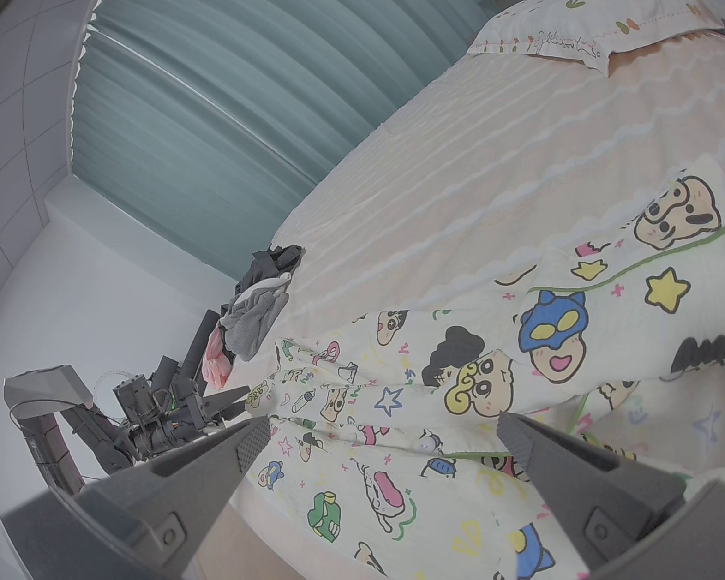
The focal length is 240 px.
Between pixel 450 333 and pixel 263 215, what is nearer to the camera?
pixel 450 333

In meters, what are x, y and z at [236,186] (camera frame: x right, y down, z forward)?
(-0.999, -0.815, 1.692)

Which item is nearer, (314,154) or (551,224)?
(551,224)

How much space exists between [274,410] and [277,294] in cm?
36.3

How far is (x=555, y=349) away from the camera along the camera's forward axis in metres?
0.10

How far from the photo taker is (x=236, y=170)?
1.58 meters

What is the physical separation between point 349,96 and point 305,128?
342 millimetres

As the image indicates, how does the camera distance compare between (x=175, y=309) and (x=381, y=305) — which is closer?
(x=381, y=305)

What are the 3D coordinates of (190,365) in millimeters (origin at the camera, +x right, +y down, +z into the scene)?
(-1699, 713, 1995)

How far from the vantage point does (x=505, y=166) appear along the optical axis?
0.23m

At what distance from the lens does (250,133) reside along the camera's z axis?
1.37m

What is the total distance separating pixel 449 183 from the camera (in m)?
0.30

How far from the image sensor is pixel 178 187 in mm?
1698

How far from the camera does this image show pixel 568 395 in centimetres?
9.4

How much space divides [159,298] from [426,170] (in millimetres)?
2751

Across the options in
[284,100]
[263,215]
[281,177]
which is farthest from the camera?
[263,215]

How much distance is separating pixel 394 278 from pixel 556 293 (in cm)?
18.6

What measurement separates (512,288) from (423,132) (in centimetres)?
50.0

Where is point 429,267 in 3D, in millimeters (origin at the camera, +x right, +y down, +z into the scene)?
(71, -24, 248)

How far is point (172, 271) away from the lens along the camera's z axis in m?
2.17

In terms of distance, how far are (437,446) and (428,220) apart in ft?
0.82

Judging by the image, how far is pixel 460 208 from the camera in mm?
257

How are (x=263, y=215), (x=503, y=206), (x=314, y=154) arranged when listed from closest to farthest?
1. (x=503, y=206)
2. (x=314, y=154)
3. (x=263, y=215)
